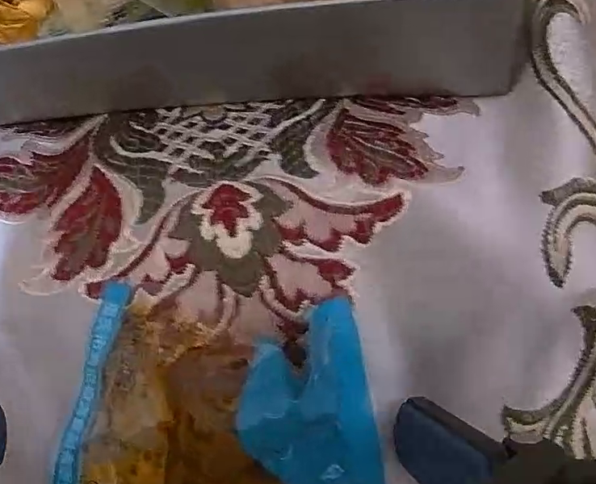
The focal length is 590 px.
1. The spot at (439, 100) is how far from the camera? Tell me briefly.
I'd say 168 millimeters.
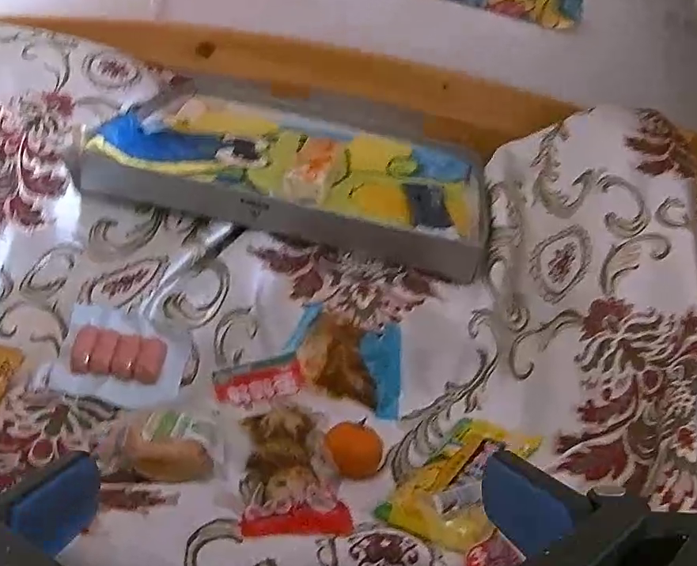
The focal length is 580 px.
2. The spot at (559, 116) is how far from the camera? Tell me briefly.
I'd say 667 millimeters.
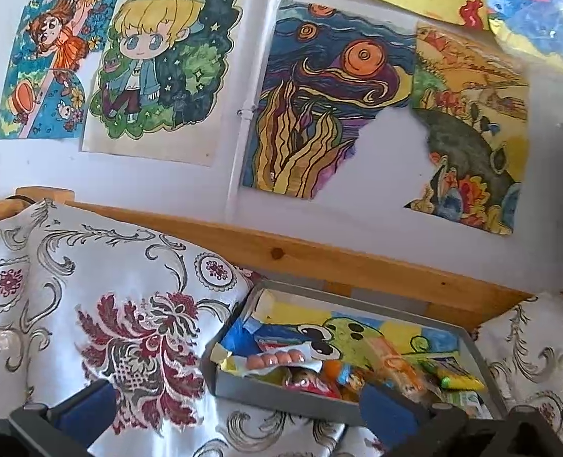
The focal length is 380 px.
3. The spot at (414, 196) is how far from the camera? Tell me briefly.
I'd say 666 millimeters.
